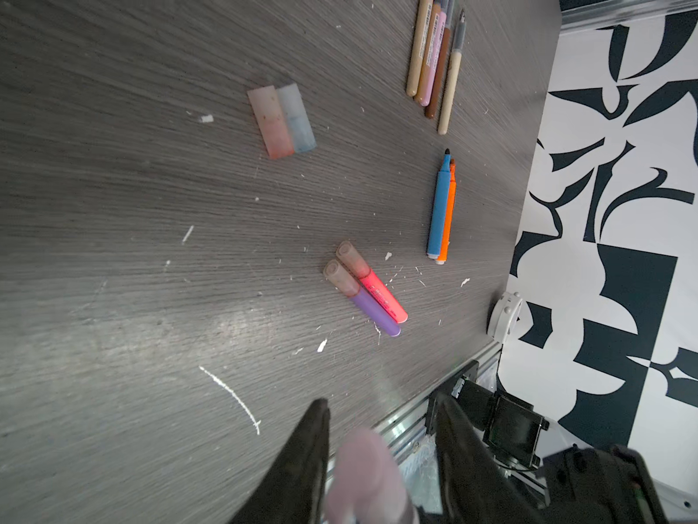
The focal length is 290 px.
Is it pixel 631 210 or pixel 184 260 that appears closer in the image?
pixel 184 260

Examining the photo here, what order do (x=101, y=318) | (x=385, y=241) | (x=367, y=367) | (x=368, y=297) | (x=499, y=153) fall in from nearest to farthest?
(x=101, y=318) < (x=368, y=297) < (x=385, y=241) < (x=367, y=367) < (x=499, y=153)

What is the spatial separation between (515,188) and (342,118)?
516mm

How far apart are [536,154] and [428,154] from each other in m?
0.558

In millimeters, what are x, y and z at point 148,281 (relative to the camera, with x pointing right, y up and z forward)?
(-100, -9, 162)

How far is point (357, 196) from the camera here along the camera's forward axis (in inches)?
9.98

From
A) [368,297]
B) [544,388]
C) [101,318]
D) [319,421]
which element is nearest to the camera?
[319,421]

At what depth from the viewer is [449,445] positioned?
76 mm

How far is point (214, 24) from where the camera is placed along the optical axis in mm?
154

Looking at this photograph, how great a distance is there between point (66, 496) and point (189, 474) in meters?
0.058

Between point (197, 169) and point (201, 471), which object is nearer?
point (197, 169)

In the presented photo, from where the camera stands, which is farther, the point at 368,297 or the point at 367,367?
the point at 367,367

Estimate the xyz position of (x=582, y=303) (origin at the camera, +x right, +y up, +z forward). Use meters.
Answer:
(0.547, -0.091, 0.630)

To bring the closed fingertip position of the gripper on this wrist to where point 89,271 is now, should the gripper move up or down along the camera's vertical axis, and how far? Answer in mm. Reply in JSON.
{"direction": "up", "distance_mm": 43}

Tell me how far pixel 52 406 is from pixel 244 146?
0.475 feet

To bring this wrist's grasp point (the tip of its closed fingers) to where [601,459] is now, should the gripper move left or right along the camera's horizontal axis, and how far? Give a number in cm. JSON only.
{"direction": "right", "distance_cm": 10.4}

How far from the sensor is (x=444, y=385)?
0.486m

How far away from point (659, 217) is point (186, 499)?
0.846 metres

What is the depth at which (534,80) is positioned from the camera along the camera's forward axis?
1.733 feet

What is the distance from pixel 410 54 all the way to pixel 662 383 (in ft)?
2.522

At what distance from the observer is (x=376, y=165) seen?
0.262 m

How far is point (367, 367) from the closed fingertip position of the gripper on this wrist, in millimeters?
233

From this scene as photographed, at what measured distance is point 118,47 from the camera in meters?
0.133

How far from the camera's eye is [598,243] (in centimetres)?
60.5

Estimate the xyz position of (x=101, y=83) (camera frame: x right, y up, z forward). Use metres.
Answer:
(-0.103, 0.070, 0.133)

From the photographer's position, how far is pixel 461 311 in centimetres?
49.0

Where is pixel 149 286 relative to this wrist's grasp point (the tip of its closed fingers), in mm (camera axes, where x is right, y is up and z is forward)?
(-110, 36, 67)
